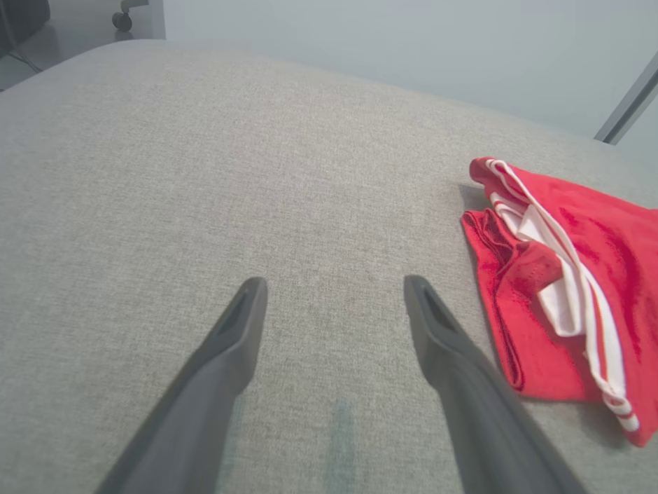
Which one is less deep in the scene, the garment at pixel [640, 284] or pixel [494, 44]? Return JSON.

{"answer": "garment at pixel [640, 284]"}

From where this photo was taken, how far away is pixel [388, 475] (cm)? Return JSON.

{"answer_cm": 14.2}

How far is the garment at pixel [640, 284] away from pixel [494, 44] (cm)? Return JSON.

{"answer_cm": 58.8}

What depth does the camera see pixel [388, 253] at (cm)? Return JSON.

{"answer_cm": 20.4}

How far would I have to move to get from pixel [388, 475] to pixel [62, 14] in a straight line (cm)? Return JSON.

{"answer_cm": 208.9}

How much greater is the camera distance to pixel [387, 236] than to pixel [395, 387] (cm)? Return JSON.

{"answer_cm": 5.3}

Looking at this photo, is pixel [62, 14] or pixel [368, 223] farther from where the picture was taken? Return JSON.

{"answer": "pixel [62, 14]"}

